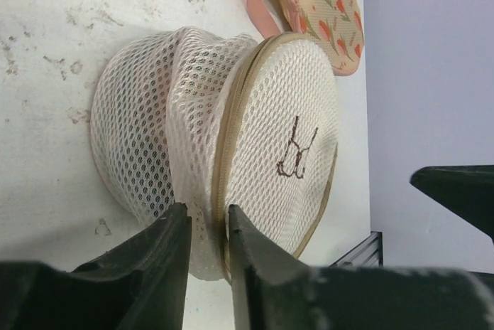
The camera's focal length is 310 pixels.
Question: how far sideways is the laundry bag @ <139, 128> from the tool tip
[inches] Just the number. Use signs: + is left.
Answer: 1.6

Question: How much further along its pointing direction must the tool tip go to reach the level of the laundry bag @ <139, 128>? [inches] Just the number.
Answer: 1.9

